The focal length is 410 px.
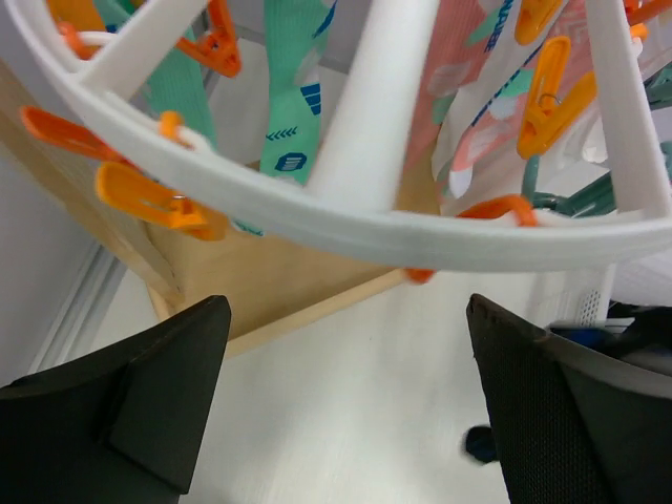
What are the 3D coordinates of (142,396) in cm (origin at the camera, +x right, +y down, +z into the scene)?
(-4.3, 3.1, 8.9)

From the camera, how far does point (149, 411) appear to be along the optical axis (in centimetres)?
9.2

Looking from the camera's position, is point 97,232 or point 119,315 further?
point 119,315

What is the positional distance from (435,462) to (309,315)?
0.261m

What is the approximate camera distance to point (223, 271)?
0.575 m

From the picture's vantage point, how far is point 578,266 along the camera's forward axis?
9.8cm

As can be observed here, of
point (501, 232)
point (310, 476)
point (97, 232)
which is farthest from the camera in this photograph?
point (310, 476)

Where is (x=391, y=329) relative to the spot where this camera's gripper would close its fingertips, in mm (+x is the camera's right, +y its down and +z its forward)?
(71, 92, 445)

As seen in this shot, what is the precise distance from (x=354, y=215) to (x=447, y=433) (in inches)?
21.95

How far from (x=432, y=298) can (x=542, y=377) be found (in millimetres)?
537

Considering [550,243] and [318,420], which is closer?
[550,243]

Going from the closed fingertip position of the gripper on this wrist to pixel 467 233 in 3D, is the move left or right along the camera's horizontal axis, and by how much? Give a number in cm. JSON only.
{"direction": "right", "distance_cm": 2.6}

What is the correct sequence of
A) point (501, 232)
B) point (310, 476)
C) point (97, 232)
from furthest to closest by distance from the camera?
point (310, 476) > point (97, 232) > point (501, 232)

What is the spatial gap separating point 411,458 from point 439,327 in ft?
0.601

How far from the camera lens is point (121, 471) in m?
0.081

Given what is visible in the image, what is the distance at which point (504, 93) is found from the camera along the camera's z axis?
335mm

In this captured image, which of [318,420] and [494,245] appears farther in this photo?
[318,420]

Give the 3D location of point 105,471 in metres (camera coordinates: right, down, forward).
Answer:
(-0.044, 0.041, 0.076)

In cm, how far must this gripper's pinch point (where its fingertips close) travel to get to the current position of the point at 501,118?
29.4

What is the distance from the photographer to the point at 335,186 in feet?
0.304

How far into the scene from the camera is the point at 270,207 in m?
0.090

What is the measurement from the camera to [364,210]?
0.089 m

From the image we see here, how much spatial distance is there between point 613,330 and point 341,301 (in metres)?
0.421

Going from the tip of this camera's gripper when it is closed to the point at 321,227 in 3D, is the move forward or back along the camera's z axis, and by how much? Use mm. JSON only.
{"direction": "back", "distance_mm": 60}

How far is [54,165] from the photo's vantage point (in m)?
0.210

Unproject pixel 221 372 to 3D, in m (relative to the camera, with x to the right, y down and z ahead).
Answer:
(-0.159, 0.158, 0.540)

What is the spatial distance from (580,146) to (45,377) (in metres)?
0.418
